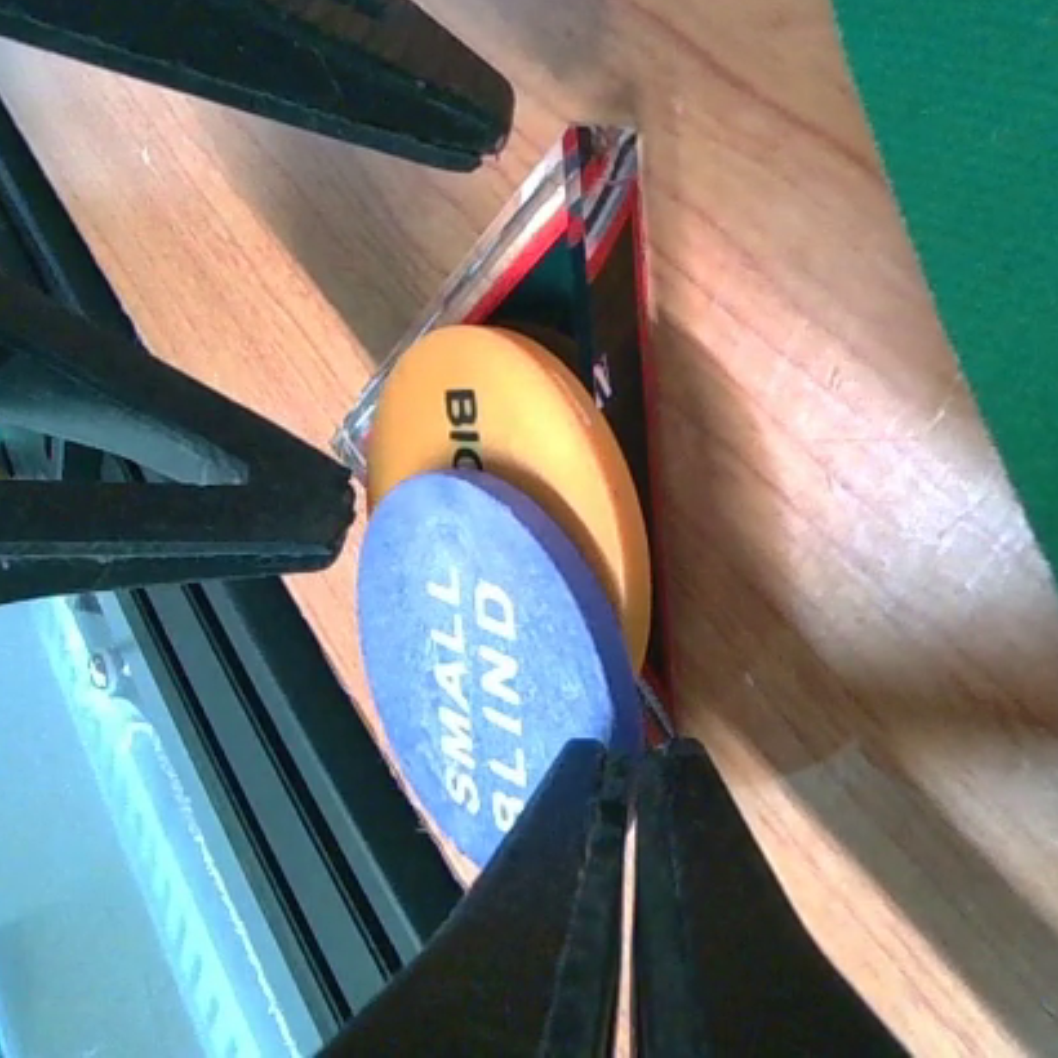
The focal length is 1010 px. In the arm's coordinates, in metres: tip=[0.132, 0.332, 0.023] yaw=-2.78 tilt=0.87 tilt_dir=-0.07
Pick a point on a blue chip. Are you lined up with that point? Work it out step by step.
Blue chip: pixel (499, 664)
Spot straight below the gripper: (746, 729)
Gap right in the image ≈ -0.017 m
Gap up in the image ≈ 0.008 m
Image right, in the arm's axes = (cos(yaw), sin(yaw)) = (cos(-2.78), sin(-2.78)) = (-0.935, -0.354)
Image up, in the arm's axes = (-sin(yaw), cos(yaw)) = (0.354, -0.935)
Move = gap right × image right + gap up × image up = -0.017 × (-0.935, -0.354) + 0.008 × (0.354, -0.935) = (0.019, -0.001) m
New position = tip + move = (0.132, 0.332) + (0.019, -0.001) = (0.151, 0.331) m
Length of the move = √(0.019² + (-0.001)²) = 0.019 m
Lined up (within 0.02 m)? 0.019 < 0.02, so yes
